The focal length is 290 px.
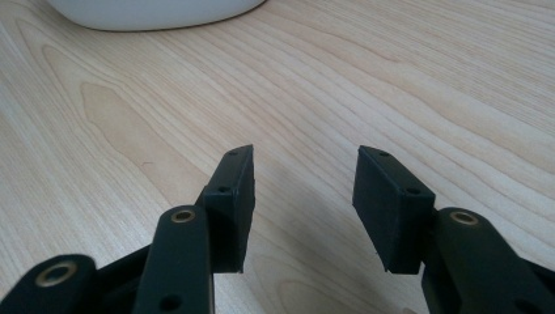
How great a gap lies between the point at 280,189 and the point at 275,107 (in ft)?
0.154

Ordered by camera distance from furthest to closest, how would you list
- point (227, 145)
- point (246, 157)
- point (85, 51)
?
point (85, 51)
point (227, 145)
point (246, 157)

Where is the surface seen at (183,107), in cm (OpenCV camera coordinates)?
(-5.4, -2.8, 16.4)

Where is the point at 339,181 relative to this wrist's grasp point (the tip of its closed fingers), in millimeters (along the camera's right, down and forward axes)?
(20, 5, 20)

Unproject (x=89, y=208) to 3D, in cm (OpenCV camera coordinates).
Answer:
(-9.4, 2.6, 14.2)

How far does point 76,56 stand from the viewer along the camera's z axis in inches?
7.71

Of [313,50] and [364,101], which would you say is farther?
[313,50]

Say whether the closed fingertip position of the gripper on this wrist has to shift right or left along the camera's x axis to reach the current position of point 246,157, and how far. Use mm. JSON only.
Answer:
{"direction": "left", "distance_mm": 19}

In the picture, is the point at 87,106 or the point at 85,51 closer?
the point at 87,106

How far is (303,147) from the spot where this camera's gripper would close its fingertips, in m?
0.033

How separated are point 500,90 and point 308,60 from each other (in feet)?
0.332

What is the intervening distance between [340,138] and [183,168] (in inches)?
3.19

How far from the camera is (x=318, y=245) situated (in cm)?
12.1

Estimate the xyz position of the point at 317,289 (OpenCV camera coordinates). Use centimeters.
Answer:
(1.6, 5.3, 11.3)

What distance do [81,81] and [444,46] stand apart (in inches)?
8.82

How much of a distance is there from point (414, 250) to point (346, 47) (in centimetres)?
13.1

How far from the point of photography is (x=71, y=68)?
19.1 cm

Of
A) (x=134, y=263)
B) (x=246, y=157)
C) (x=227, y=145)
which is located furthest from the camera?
(x=227, y=145)

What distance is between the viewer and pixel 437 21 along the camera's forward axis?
17.0cm

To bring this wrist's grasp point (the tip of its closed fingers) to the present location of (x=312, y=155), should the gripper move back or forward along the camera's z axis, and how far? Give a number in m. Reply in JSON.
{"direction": "forward", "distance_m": 0.028}

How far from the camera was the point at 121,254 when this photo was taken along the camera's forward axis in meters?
0.129

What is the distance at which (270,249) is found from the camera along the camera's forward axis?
122 millimetres

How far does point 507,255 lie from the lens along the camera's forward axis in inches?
2.22

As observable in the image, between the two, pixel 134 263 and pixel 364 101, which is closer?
pixel 134 263

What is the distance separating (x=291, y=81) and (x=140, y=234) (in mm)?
111

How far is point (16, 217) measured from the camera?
0.473ft

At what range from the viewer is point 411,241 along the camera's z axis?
0.242 feet
